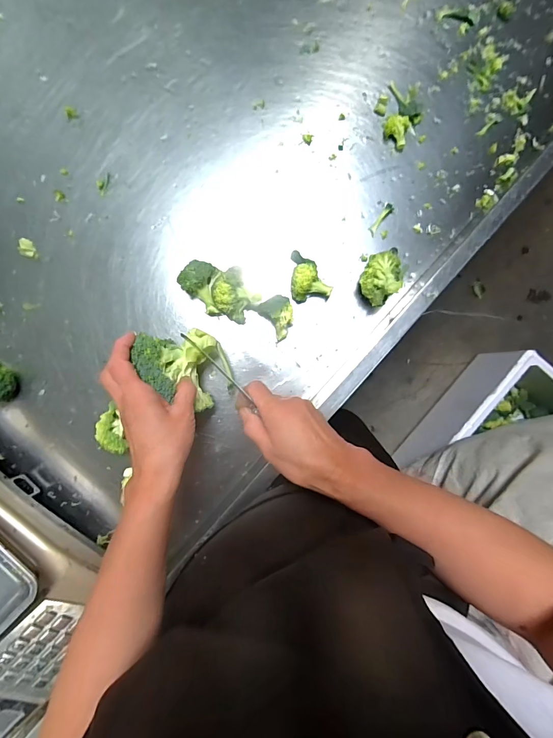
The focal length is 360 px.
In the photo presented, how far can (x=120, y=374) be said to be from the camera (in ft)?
1.14

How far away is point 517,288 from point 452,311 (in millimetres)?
240

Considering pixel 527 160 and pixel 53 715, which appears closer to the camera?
pixel 53 715

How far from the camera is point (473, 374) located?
119.8 centimetres

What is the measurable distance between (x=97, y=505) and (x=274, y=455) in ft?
0.93

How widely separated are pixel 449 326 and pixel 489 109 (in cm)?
84.7

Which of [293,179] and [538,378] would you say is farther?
[538,378]

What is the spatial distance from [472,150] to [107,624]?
2.172ft

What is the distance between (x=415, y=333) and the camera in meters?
1.27

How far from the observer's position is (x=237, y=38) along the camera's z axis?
474mm

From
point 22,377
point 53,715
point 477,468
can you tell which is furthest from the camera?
point 477,468

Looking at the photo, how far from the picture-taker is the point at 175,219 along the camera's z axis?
0.47 m

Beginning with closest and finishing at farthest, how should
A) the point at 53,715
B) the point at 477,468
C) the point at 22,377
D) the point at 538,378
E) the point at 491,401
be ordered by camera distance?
the point at 53,715 → the point at 22,377 → the point at 477,468 → the point at 491,401 → the point at 538,378

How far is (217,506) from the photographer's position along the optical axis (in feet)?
1.54

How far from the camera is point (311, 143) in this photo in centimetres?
46.8

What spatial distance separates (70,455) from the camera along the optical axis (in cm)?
46.7

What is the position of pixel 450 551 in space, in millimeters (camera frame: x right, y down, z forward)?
(139, 145, 290)

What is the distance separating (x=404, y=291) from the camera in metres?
0.48

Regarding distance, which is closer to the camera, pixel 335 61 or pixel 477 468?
pixel 335 61

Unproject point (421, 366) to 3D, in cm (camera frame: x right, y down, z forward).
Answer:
(51.0, -0.8, 127.6)

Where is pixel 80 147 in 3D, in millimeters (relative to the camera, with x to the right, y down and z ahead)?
(-254, -287, 471)

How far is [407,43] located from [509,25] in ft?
0.45

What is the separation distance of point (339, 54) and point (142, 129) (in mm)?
272
